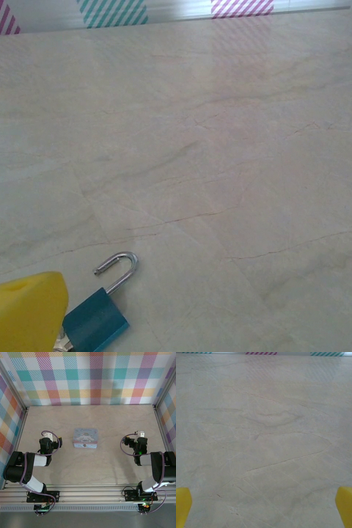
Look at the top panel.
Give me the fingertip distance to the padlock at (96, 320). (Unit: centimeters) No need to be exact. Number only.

8

